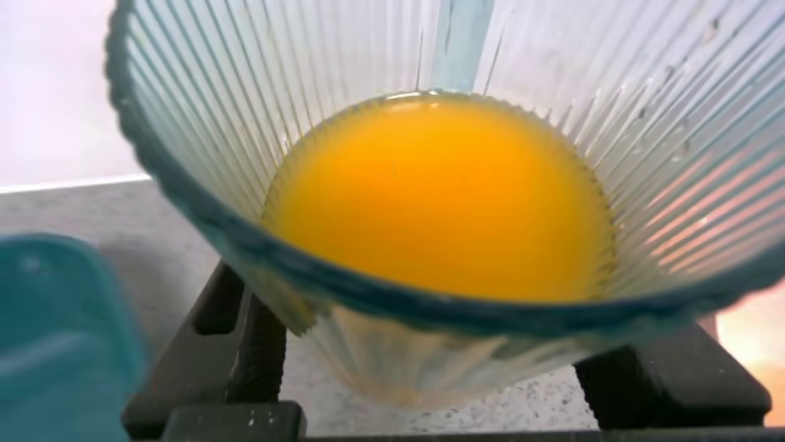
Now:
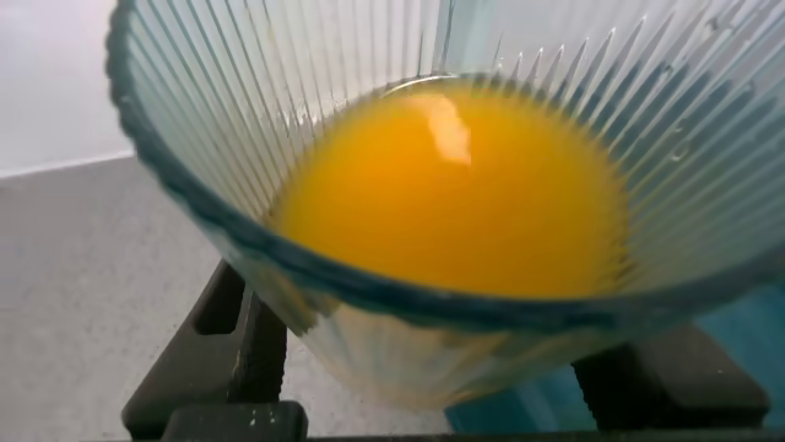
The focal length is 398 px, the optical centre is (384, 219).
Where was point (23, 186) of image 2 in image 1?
out of view
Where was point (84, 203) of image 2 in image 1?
out of view
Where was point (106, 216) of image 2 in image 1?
out of view
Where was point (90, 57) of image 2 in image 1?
out of view
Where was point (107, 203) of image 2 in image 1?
out of view
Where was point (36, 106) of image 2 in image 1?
out of view
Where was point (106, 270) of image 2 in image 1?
out of view
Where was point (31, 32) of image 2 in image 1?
out of view
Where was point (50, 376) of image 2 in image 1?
out of view
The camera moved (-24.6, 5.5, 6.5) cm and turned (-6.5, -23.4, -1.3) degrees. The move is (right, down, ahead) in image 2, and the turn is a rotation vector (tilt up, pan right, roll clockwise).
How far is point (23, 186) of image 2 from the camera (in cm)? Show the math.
In image 1: out of view, so can't triangulate
Depth ≈ 64.3 cm
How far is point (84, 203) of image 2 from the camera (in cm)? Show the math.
In image 1: out of view, so can't triangulate
Depth ≈ 54.9 cm
